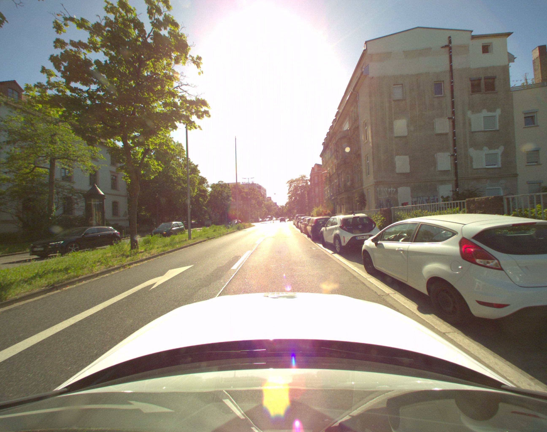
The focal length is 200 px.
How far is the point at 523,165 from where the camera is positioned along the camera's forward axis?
19668 millimetres

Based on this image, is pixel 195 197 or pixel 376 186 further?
pixel 195 197

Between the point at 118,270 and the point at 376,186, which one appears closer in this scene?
the point at 118,270

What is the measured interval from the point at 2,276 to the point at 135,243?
5308 mm

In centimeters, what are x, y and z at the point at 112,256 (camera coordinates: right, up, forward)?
(-614, -153, 762)

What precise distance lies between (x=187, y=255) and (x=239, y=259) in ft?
8.49

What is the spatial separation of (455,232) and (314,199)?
218 ft

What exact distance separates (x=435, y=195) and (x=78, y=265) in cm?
2600

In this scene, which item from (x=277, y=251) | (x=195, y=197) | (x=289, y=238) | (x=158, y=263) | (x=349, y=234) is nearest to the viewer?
(x=158, y=263)

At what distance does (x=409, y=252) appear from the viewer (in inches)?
142

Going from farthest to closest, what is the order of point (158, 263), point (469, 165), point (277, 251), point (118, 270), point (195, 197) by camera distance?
point (195, 197) > point (469, 165) > point (277, 251) > point (158, 263) > point (118, 270)

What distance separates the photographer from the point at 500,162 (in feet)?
65.3

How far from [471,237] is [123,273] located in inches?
310

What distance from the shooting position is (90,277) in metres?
5.31

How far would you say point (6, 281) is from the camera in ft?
14.7

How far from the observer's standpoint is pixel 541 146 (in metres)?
19.4

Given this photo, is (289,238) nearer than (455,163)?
Yes

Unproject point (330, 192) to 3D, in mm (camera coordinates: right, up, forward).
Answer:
(10994, 4506, 42600)

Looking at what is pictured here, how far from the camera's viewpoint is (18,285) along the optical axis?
14.1 feet

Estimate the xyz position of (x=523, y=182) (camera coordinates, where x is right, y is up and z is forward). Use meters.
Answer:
(23.64, 3.10, 19.66)

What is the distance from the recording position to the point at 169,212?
1795 inches

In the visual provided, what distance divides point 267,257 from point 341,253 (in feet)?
9.60

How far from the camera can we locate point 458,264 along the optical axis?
8.85 ft
